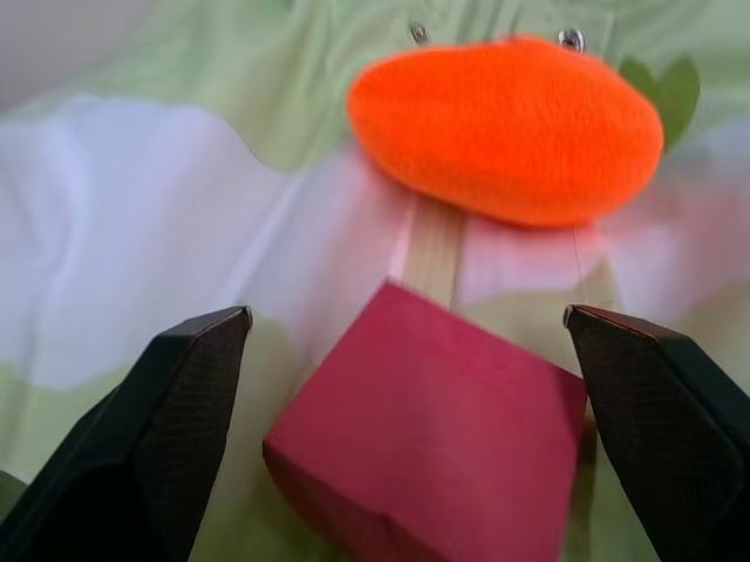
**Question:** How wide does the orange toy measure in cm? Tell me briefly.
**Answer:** roughly 4.9 centimeters

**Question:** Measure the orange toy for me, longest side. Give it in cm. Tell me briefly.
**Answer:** Roughly 8.9 centimeters at its longest.

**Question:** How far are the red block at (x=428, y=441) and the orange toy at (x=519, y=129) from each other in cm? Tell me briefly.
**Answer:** Roughly 8.7 centimeters.

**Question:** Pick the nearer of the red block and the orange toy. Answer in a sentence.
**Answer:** The red block is closest.

